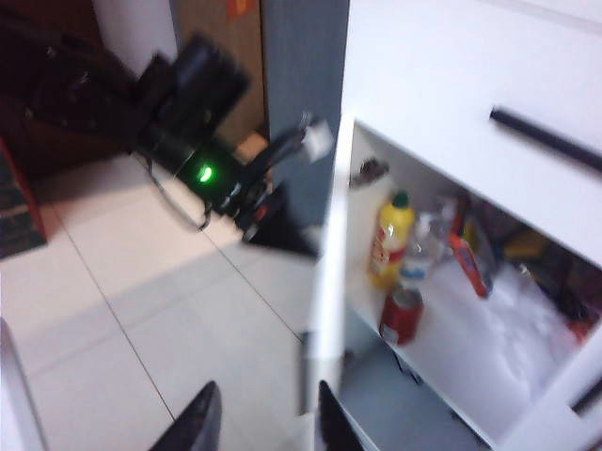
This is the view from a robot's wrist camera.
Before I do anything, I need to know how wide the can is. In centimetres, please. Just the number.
6.1
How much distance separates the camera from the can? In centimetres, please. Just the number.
71.6
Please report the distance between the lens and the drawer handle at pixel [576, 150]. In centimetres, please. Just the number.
36.1
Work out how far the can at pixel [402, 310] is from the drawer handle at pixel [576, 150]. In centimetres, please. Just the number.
41.6
